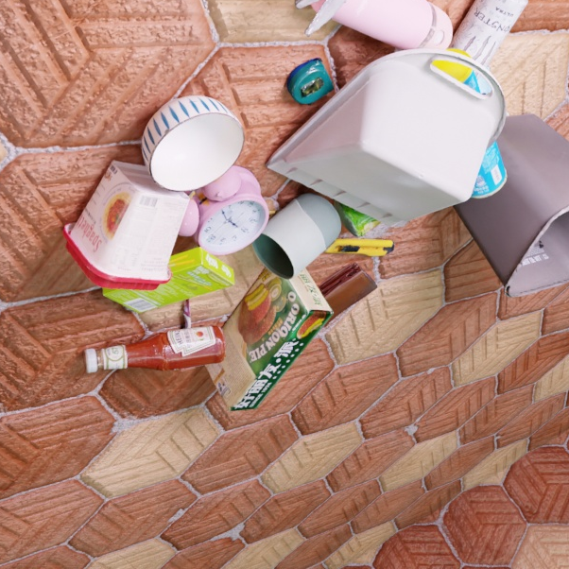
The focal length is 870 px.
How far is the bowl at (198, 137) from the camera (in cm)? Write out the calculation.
Edges: (141, 143), (243, 143)
True span across the view ≈ 11.6 cm
Apparent span = 243 − 141 = 102 px
Distance = focal length × true span / apparent span = 870 × 11.6 / 102 = 98.9 cm
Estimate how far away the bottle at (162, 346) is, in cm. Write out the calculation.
Edges: (84, 360), (224, 343)
True span across the view ≈ 20.8 cm
Apparent span = √((224 − 84)² + (360 − 343)²) = 141 px
Distance = focal length × true span / apparent span = 870 × 20.8 / 141 = 128.3 cm
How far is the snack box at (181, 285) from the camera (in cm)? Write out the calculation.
Edges: (107, 298), (225, 263)
True span across the view ≈ 16.3 cm
Apparent span = √((225 − 107)² + (298 − 263)²) = 123 px
Distance = focal length × true span / apparent span = 870 × 16.3 / 123 = 115.3 cm
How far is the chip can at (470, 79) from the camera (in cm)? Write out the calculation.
Edges: (452, 48), (495, 193)
True span across the view ≈ 19.6 cm
Apparent span = √((495 − 452)² + (193 − 48)²) = 151 px
Distance = focal length × true span / apparent span = 870 × 19.6 / 151 = 112.9 cm
